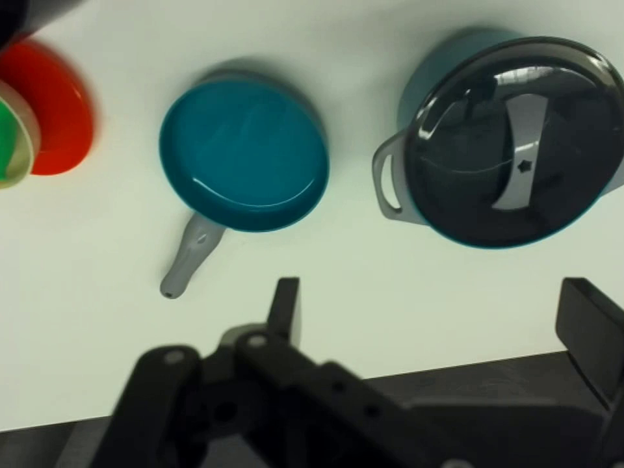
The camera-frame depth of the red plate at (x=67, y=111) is 331 mm.
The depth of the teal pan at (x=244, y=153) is 347 mm.
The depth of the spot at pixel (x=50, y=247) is 410 mm.
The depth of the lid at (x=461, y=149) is 234 mm.
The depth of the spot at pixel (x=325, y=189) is 363 mm.
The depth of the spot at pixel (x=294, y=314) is 133 mm.
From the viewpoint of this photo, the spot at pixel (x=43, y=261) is 418 mm away.
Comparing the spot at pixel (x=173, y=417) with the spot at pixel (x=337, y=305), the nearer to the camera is the spot at pixel (x=173, y=417).
